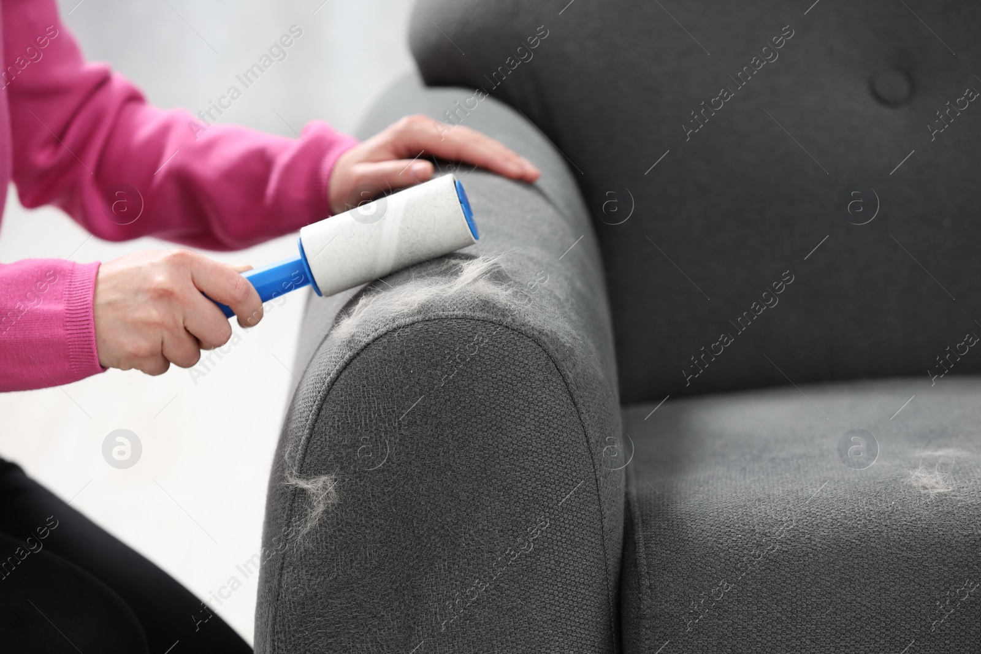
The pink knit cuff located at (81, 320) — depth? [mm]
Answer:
652
